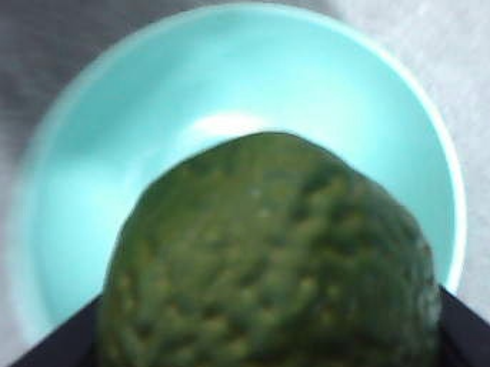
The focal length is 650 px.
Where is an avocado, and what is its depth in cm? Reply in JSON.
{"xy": [270, 304], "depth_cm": 7.6}
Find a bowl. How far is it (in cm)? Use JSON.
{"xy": [207, 76], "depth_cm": 20.5}
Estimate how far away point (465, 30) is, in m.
0.25
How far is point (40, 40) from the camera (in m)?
0.22
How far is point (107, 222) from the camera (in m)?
0.21
